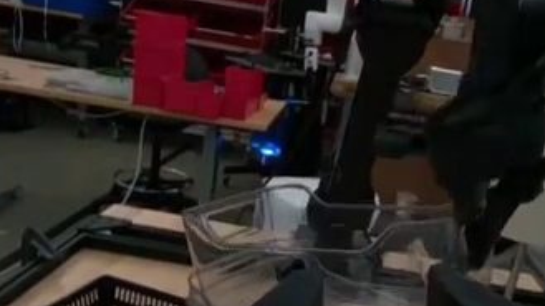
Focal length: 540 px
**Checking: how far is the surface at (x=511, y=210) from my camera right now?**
0.37m

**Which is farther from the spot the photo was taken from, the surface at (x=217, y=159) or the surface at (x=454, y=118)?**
the surface at (x=217, y=159)

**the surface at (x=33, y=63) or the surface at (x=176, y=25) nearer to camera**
the surface at (x=176, y=25)

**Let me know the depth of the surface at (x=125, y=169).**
4.14m

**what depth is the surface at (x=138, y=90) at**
2.37m

